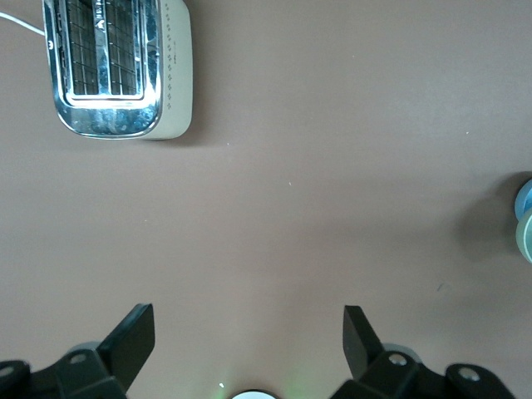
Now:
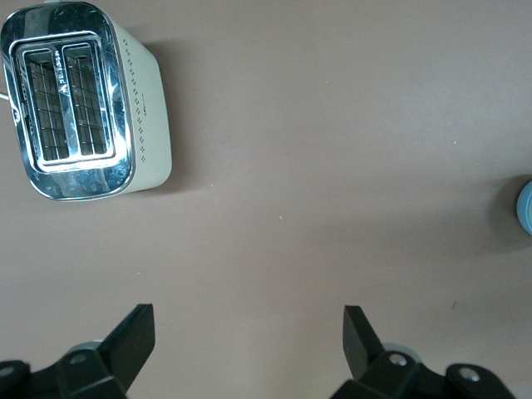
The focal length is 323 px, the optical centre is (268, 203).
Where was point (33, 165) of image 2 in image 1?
[62, 98]
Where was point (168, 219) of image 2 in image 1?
[181, 171]
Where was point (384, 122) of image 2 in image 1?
[403, 103]
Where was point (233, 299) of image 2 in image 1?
[234, 255]
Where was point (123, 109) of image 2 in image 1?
[156, 53]
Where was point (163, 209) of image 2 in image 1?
[177, 160]
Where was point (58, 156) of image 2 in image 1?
[86, 92]
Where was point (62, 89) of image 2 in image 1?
[99, 24]
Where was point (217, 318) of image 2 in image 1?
[216, 272]
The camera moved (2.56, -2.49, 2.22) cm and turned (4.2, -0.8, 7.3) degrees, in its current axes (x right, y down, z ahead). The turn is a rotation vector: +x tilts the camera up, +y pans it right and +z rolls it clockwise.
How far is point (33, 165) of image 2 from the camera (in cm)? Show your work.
Same point in image 1: (62, 98)
Lens distortion: small
Corrected for the turn = (62, 98) rotated by (-4.2, 0.8, -7.3) degrees = (62, 150)
Parallax in x = 62 − 33 = 29 px
Pixels from centre = 62 − 268 = -206 px
Depth = (focal length × move right − pixels from centre × move ahead) ÷ parallax = (323 × 2.56 − (-206) × 2.22) ÷ 29 = (826.88 − (-457.32)) ÷ 29 = 1284.2 ÷ 29 = 44.3 cm
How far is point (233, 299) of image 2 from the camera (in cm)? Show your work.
Same point in image 1: (234, 255)
Lens distortion: small
Corrected for the turn = (234, 255) rotated by (-4.2, 0.8, -7.3) degrees = (247, 283)
Parallax in y = 283 − 299 = -16 px
Pixels from centre = 283 − 203 = 80 px
Depth = (focal length × move down − pixels from centre × move ahead) ÷ parallax = (323 × (-2.49) − 80 × 2.22) ÷ (-16) = (-804.27 − 177.6) ÷ (-16) = -981.87 ÷ (-16) = 61.4 cm
